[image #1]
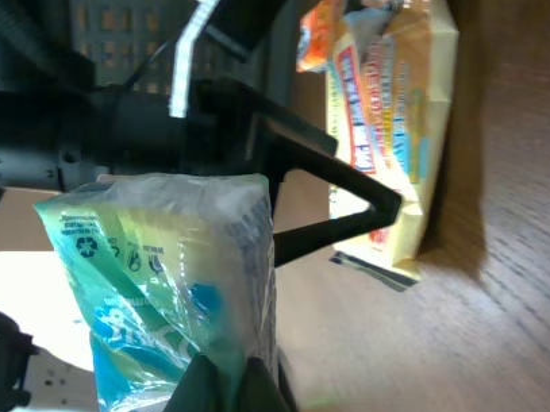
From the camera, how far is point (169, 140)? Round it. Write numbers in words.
Twenty centimetres.

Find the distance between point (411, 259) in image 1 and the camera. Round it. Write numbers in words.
Twenty-seven centimetres.

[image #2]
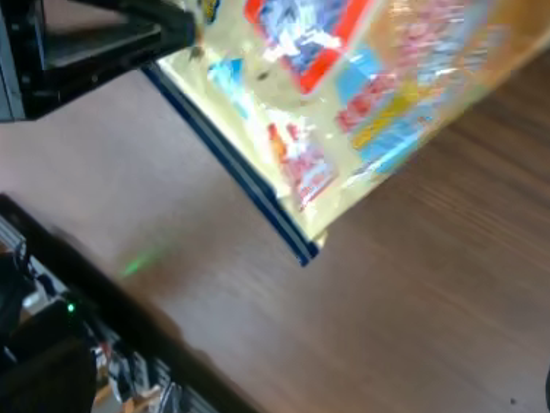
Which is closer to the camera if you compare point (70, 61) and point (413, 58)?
Point (413, 58).

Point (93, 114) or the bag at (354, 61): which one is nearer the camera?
The bag at (354, 61).

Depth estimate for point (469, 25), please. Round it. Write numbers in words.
Thirteen centimetres.

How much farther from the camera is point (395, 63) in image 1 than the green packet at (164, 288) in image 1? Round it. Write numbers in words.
Eighteen centimetres.

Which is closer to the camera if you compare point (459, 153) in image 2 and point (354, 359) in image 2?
Point (459, 153) in image 2.

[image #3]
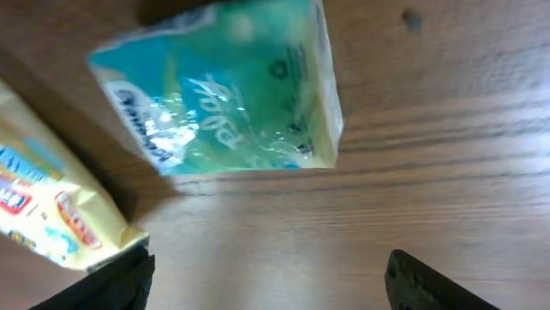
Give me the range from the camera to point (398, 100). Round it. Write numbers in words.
Ten centimetres.

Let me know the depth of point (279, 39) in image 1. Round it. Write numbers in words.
Fifty-three centimetres.

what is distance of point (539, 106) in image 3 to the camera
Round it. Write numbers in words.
Ten centimetres.

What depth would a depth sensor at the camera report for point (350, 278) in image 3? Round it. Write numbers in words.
Eighteen centimetres.

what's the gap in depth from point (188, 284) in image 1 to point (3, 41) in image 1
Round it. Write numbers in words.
Seven centimetres.

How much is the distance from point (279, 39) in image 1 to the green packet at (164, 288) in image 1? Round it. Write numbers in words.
Forty-nine centimetres.

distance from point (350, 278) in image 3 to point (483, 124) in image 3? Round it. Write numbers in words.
Twelve centimetres.

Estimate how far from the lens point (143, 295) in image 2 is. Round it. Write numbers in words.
Forty-five centimetres.

